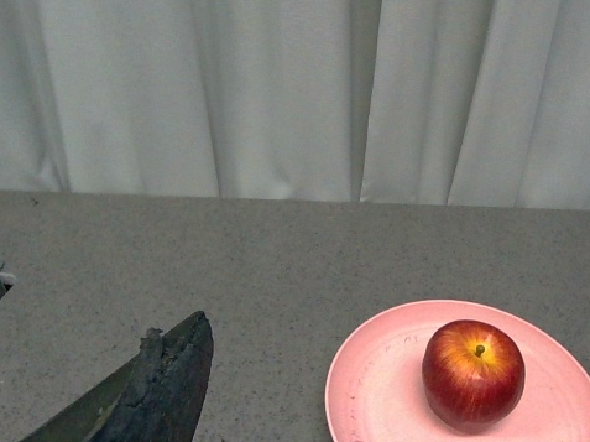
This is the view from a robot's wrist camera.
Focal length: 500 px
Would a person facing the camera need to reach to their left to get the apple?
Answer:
yes
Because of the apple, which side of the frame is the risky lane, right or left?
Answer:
right
